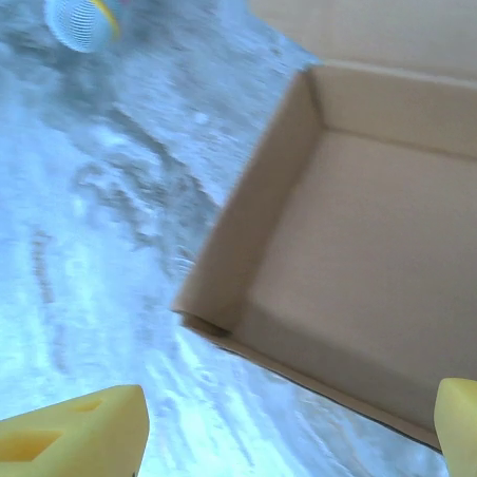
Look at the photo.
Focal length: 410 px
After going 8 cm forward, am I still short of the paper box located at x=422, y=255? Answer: yep
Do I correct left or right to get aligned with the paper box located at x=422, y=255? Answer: right
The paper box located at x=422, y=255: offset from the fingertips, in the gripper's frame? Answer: right 7.9 cm, down 3.6 cm and forward 14.4 cm
